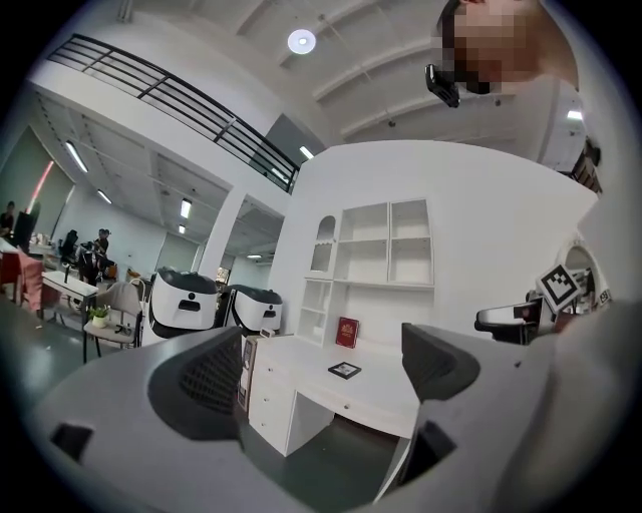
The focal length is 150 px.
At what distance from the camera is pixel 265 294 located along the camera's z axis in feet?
4.921

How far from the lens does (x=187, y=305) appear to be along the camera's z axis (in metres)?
0.841

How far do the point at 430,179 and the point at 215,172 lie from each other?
8.256ft

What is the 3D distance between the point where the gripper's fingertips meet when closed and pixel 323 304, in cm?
134.2

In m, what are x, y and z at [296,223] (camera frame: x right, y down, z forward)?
(-0.397, -0.463, 2.180)

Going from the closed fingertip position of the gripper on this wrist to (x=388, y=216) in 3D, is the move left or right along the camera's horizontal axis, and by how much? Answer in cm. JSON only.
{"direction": "right", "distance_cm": 47.7}

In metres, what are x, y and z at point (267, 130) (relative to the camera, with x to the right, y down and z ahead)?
(-1.165, -2.598, 2.516)

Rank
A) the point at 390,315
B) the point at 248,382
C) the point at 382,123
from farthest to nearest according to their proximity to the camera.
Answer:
the point at 382,123
the point at 390,315
the point at 248,382

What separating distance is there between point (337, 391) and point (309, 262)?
0.984m

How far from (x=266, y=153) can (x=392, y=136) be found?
10.624 ft

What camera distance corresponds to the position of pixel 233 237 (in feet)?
13.862

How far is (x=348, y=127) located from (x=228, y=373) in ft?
17.533

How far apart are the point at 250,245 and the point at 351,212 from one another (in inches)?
168.18

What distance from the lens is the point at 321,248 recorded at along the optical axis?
128.9 centimetres

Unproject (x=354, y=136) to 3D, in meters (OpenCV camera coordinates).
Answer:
(0.947, -3.610, 3.859)

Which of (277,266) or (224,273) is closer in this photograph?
(277,266)

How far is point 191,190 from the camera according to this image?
2223 mm

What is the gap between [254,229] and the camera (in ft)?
11.437

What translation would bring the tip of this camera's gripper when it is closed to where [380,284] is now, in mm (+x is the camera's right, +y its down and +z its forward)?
(362, 133, 825)

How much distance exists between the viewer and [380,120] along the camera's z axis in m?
3.222

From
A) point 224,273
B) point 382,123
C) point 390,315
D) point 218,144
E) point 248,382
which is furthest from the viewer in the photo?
point 224,273

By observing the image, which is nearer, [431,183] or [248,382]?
[248,382]

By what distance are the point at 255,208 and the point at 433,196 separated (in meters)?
2.668

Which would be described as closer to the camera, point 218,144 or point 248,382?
point 248,382

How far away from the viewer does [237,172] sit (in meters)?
1.851

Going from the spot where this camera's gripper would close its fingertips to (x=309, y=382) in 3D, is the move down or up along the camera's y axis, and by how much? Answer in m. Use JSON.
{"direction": "down", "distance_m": 0.535}

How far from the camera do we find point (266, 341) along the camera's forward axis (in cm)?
90.1
